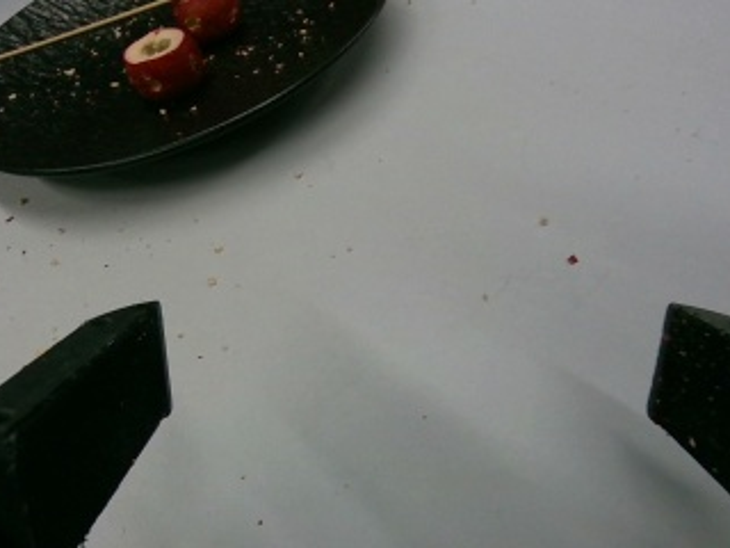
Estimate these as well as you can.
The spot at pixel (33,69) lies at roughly 23.9 centimeters from the camera.
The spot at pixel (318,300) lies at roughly 14.4 centimeters from the camera.
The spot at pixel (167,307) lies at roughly 15.4 centimeters from the camera.
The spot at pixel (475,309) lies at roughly 13.3 centimeters from the camera.
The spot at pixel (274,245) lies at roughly 16.1 centimeters from the camera.
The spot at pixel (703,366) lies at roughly 7.7 centimeters from the camera.
